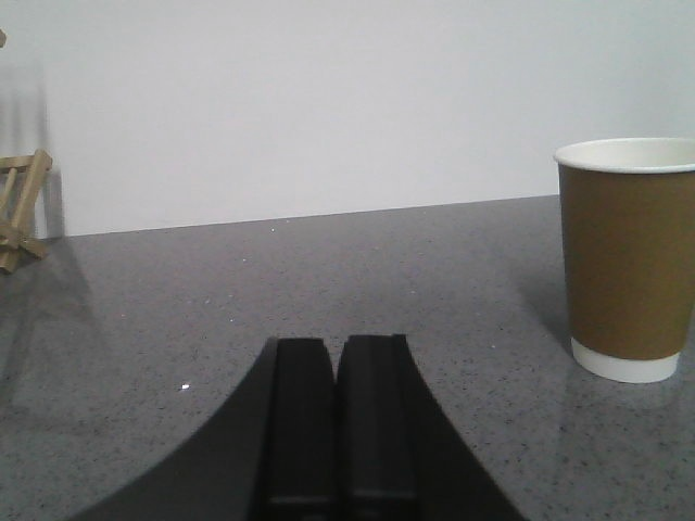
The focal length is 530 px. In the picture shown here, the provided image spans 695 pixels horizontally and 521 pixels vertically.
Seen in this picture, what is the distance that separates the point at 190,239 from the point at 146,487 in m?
0.62

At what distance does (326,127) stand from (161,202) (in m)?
0.24

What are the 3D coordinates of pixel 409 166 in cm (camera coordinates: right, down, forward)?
(10.0, -9.3, 69.0)

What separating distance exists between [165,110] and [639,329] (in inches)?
22.55

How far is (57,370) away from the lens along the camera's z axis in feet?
1.28

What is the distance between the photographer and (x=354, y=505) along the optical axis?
71 millimetres

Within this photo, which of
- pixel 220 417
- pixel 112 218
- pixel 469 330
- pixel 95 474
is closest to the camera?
pixel 220 417

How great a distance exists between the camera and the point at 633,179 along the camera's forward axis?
26.6 cm

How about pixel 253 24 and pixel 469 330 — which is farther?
pixel 253 24

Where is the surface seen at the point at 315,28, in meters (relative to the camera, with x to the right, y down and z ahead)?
(-0.020, -0.253, 0.643)

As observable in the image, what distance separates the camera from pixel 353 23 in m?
0.64

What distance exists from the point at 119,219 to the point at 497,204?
49.5 centimetres

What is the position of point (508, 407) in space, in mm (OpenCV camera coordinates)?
(99, 95, 301)

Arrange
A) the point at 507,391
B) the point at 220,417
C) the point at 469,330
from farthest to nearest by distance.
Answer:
the point at 469,330 > the point at 507,391 > the point at 220,417

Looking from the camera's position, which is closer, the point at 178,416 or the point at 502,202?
the point at 178,416

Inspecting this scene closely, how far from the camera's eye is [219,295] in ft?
1.60

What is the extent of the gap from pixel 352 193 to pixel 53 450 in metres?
0.47

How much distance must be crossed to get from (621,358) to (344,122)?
1.481ft

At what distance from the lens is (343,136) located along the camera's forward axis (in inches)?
26.75

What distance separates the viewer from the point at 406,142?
0.68 meters

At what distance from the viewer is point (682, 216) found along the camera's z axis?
26.6 centimetres

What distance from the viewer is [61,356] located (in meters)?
0.41
